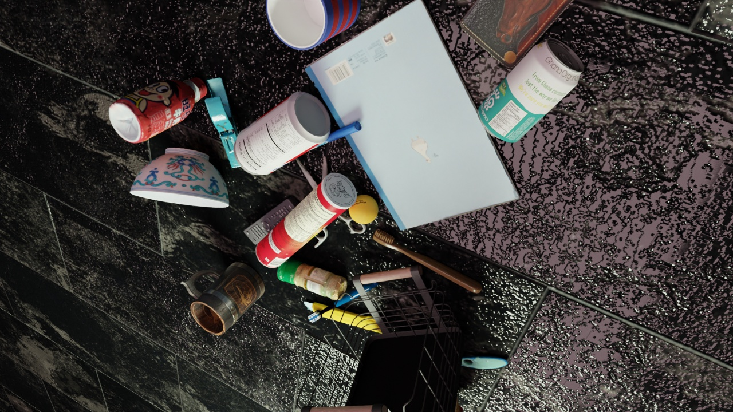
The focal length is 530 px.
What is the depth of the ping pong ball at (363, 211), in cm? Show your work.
Edge pixels: (348, 209), (378, 209)
Actual span across the line of sight ≈ 4.1 cm
Span in pixels = 378 − 348 = 30 px
Distance = focal length × actual span / span in pixels = 530 × 4.1 / 30 = 72.4 cm
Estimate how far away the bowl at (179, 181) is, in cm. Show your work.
Edge pixels: (131, 186), (229, 201)
Actual span across the line of sight ≈ 15.4 cm
Span in pixels = √((229 − 131)² + (201 − 186)²) = 99 px
Distance = focal length × actual span / span in pixels = 530 × 15.4 / 99 = 82.4 cm
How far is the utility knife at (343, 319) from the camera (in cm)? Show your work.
Edge pixels: (307, 307), (378, 325)
Actual span across the line of sight ≈ 12.2 cm
Span in pixels = √((378 − 307)² + (325 − 307)²) = 73 px
Distance = focal length × actual span / span in pixels = 530 × 12.2 / 73 = 88.6 cm
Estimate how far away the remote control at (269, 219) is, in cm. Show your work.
Edge pixels: (248, 239), (292, 200)
Actual span across the line of sight ≈ 9.2 cm
Span in pixels = √((292 − 248)² + (239 − 200)²) = 59 px
Distance = focal length × actual span / span in pixels = 530 × 9.2 / 59 = 82.6 cm
